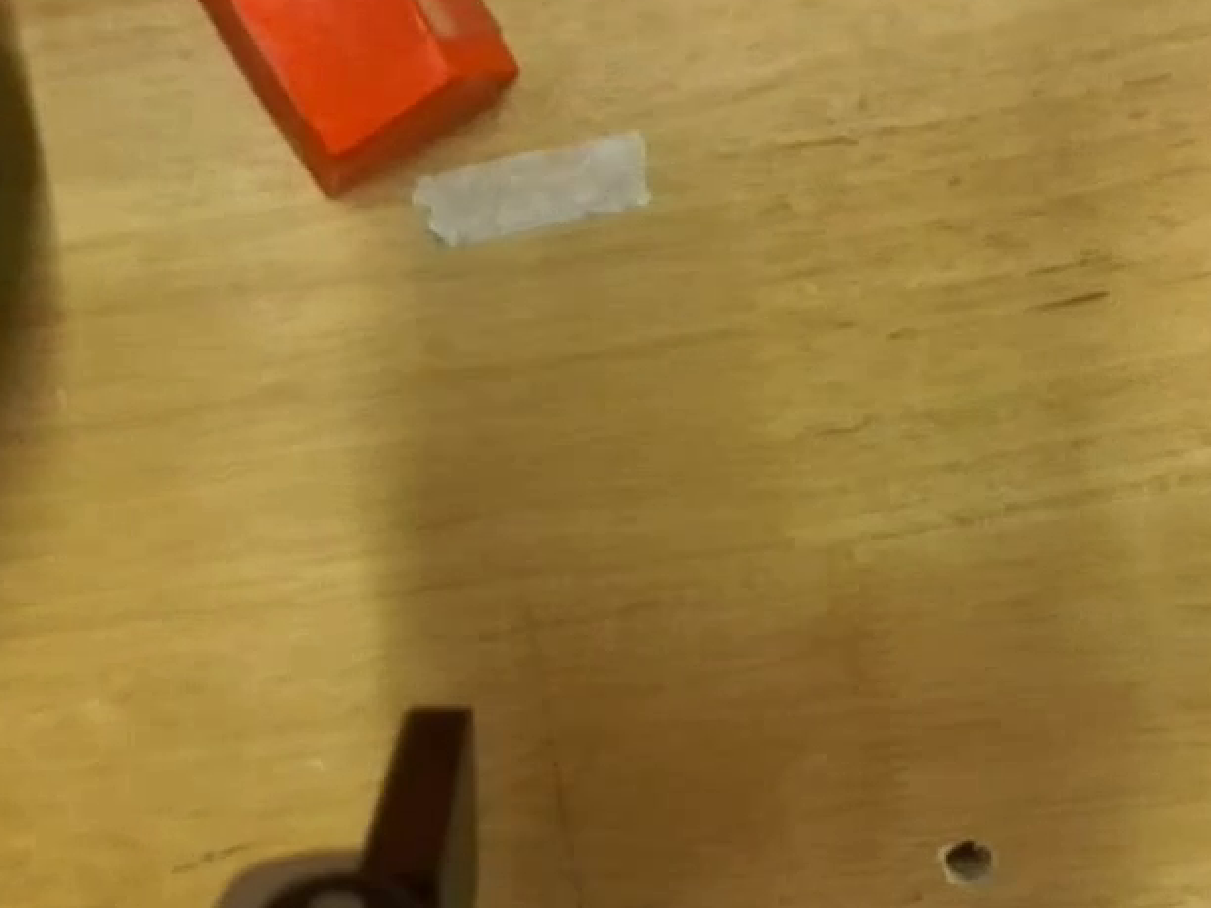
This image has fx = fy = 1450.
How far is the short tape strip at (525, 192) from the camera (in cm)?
27.2
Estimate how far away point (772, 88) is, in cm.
26.6
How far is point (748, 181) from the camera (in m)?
0.270
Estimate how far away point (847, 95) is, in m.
0.266
